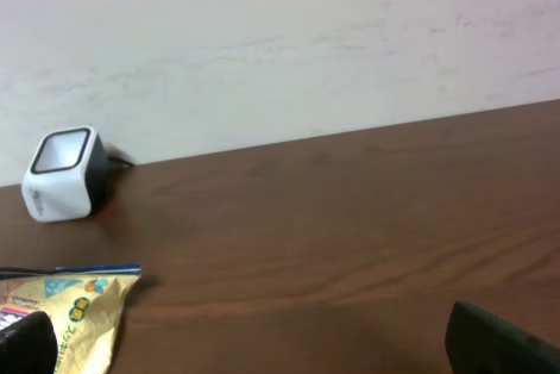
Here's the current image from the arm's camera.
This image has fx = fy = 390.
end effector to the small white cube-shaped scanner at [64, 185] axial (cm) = 37
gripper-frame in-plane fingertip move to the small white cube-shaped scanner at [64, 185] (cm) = left: 22; down: 11
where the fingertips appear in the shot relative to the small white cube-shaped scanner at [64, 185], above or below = below
